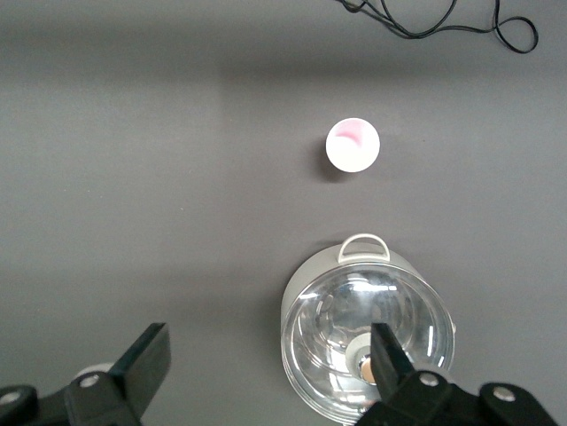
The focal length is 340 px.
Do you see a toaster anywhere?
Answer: No
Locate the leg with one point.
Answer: I don't see a leg.
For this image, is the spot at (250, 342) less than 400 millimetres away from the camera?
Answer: No
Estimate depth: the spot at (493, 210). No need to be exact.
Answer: Its depth is about 582 millimetres.
